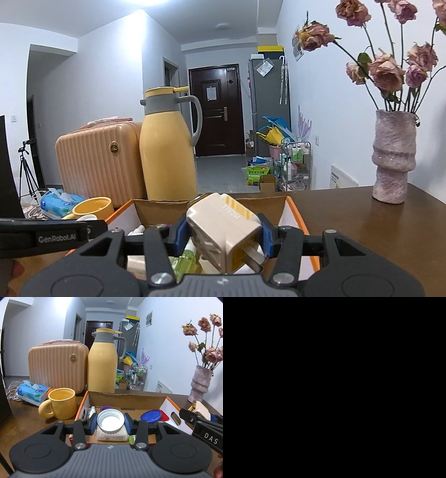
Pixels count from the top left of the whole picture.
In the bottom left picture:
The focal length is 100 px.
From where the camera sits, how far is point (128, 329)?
99.59 inches

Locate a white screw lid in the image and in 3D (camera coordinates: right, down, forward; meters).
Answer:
(111, 421), at (0.000, 0.041, 0.135)

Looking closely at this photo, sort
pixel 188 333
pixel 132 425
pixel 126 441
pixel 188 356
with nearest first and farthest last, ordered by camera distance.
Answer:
pixel 132 425 < pixel 126 441 < pixel 188 333 < pixel 188 356

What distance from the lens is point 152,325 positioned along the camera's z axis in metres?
1.659

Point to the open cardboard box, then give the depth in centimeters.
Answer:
(125,398), 38.8 centimeters

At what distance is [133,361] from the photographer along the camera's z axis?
2428 millimetres

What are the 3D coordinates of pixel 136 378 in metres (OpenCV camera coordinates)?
(0.497, -0.228, 2.021)

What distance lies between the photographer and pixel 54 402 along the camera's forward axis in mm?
279

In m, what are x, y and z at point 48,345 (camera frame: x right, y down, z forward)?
(-0.272, -0.194, 0.364)

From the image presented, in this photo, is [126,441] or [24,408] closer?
[126,441]

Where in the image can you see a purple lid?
(106, 407)

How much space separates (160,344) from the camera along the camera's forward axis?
1415 millimetres

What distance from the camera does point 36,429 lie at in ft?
0.797

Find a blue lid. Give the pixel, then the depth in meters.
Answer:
[151,416], 0.279 meters

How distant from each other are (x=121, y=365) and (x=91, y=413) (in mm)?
2779

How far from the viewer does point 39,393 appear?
1.099 ft

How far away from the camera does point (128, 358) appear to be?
8.304 feet

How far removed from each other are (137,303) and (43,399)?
3.525 metres

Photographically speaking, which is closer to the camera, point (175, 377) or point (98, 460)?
point (98, 460)

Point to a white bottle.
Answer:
(91,410)

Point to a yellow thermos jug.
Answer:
(102, 362)

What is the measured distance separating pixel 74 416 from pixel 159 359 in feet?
5.074
